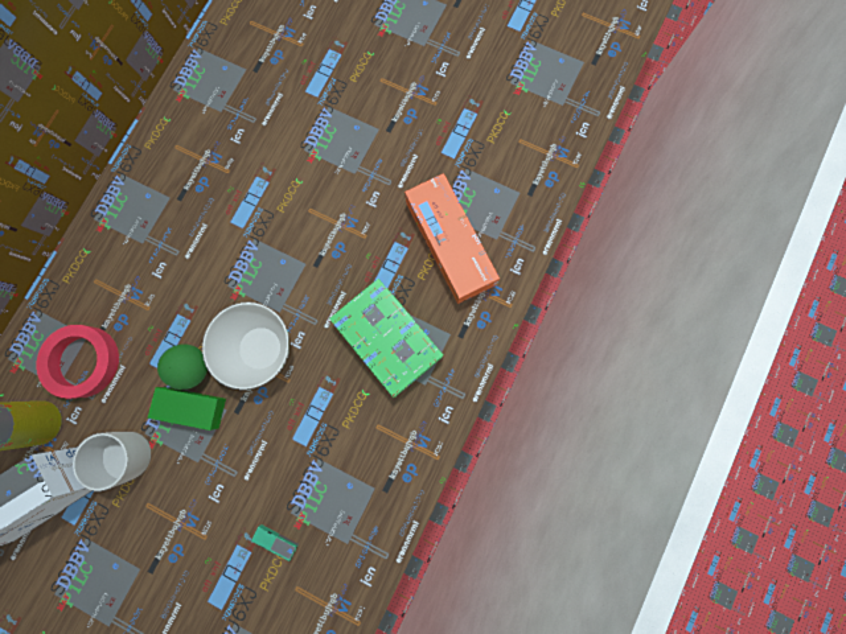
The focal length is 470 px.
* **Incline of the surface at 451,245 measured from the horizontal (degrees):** 0
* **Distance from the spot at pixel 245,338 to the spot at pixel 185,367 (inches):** 4
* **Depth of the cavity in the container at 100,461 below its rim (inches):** 2
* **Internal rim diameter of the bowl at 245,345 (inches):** 5
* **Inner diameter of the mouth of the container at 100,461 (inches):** 3
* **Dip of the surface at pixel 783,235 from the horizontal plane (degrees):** 90
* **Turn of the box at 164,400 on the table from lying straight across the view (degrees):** 10
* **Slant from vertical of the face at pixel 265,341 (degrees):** 90
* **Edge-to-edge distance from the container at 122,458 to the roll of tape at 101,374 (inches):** 3
